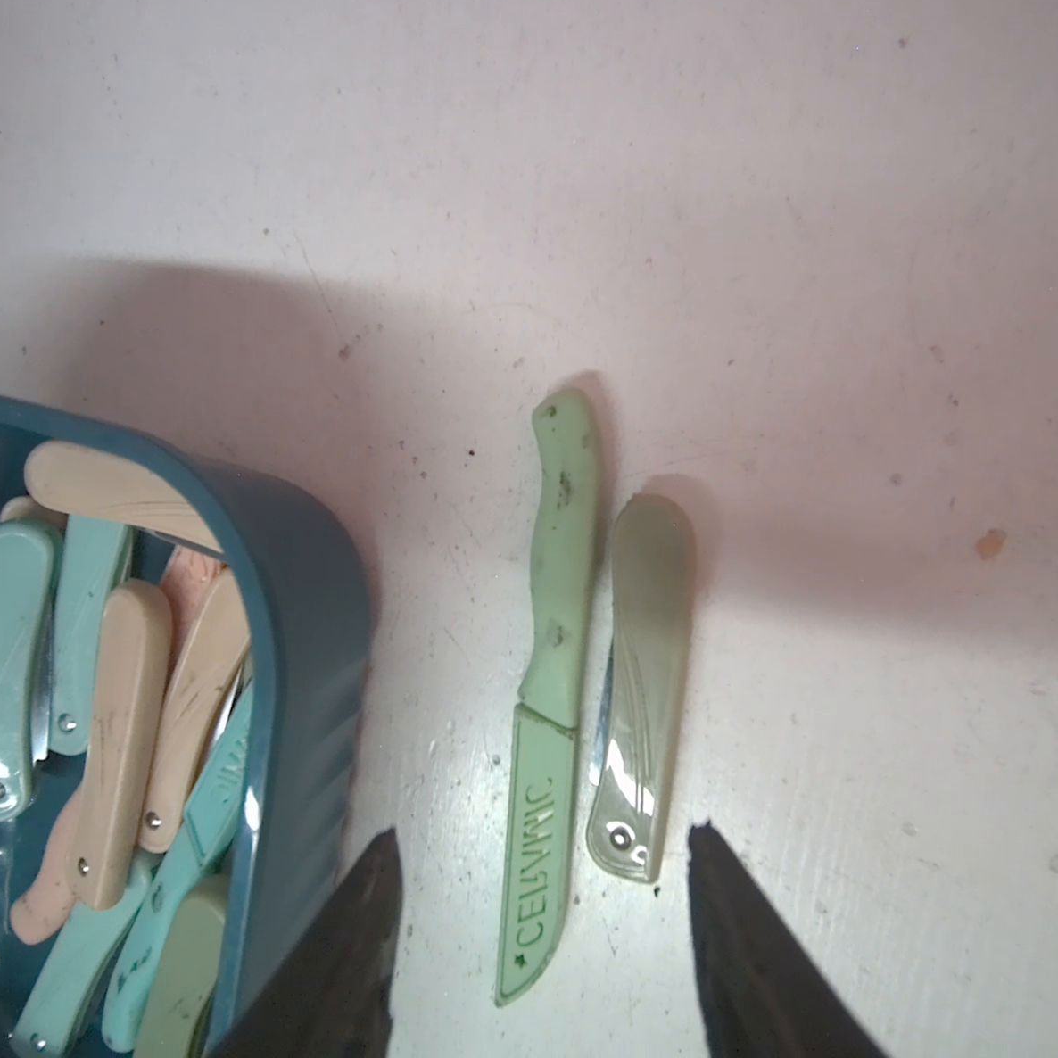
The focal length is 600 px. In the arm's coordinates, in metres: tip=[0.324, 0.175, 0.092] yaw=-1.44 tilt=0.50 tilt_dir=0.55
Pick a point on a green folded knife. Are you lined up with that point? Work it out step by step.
Green folded knife: pixel (640, 673)
Spot straight below the gripper: (618, 717)
Gap right in the image ≈ 0.007 m
Gap up in the image ≈ 0.012 m
Image right, in the arm's axes = (cos(yaw), sin(yaw)) = (cos(-1.44), sin(-1.44)) = (0.130, -0.991)
Image up, in the arm's axes = (-sin(yaw), cos(yaw)) = (0.991, 0.130)
Move = gap right × image right + gap up × image up = 0.007 × (0.130, -0.991) + 0.012 × (0.991, 0.130) = (0.013, -0.005) m
Goal = tip + move = (0.324, 0.175) + (0.013, -0.005) = (0.337, 0.170) m
Length of the move = √(0.013² + (-0.005)²) = 0.014 m
Lined up (within 0.02 m)? 0.014 < 0.02, so yes
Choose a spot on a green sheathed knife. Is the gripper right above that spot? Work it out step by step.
Green sheathed knife: pixel (563, 561)
Spot straight below the gripper: (618, 717)
Gap right in the image ≈ -0.015 m
Gap up in the image ≈ 0.040 m
Image right, in the arm's axes = (cos(yaw), sin(yaw)) = (cos(-1.44), sin(-1.44)) = (0.130, -0.991)
Image up, in the arm's axes = (-sin(yaw), cos(yaw)) = (0.991, 0.130)
Move = gap right × image right + gap up × image up = -0.015 × (0.130, -0.991) + 0.040 × (0.991, 0.130) = (0.038, 0.020) m
Goal = tip + move = (0.324, 0.175) + (0.038, 0.020) = (0.362, 0.195) m
Length of the move = √(0.038² + 0.020²) = 0.043 m
Lined up (within 0.02 m)? 0.043 ≥ 0.02, so no
